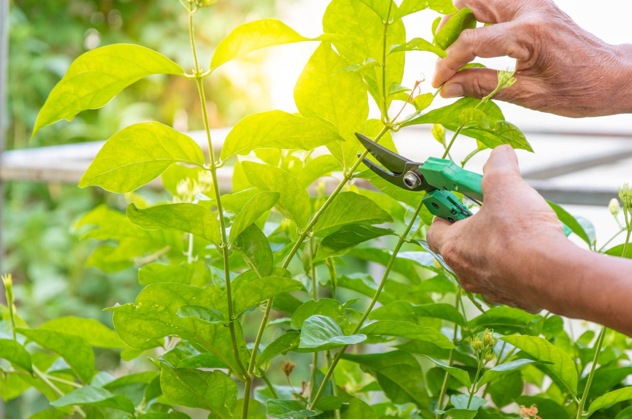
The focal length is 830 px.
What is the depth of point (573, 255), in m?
0.585
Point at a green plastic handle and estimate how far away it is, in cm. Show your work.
Position in the image: (449, 184)
Opposite edges: (419, 169), (567, 235)
Size in pixels = √((567 - 419)² + (235 - 169)²) = 162 px
True size ≈ 12.7 cm
Depth = focal length × true size / size in pixels = 830 × 12.7 / 162 = 65.1 cm
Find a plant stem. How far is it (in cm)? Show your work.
Position in the image: (217, 199)
Opposite edges: (189, 15), (246, 404)
Size in pixels = √((246 - 189)² + (404 - 15)²) = 393 px
True size ≈ 29.9 cm
Depth = focal length × true size / size in pixels = 830 × 29.9 / 393 = 63.1 cm
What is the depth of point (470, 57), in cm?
67.7
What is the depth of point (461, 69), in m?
0.702
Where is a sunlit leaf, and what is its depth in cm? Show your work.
Position in the image: (101, 79)
Opposite edges: (38, 114), (157, 52)
Size in pixels = √((157 - 38)² + (114 - 52)²) = 134 px
True size ≈ 9.7 cm
Depth = focal length × true size / size in pixels = 830 × 9.7 / 134 = 60.1 cm
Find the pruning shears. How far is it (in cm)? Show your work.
Position in the image: (429, 180)
Opposite edges: (356, 134), (568, 233)
Size in pixels = √((568 - 356)² + (233 - 134)²) = 234 px
True size ≈ 18.7 cm
Depth = focal length × true size / size in pixels = 830 × 18.7 / 234 = 66.3 cm
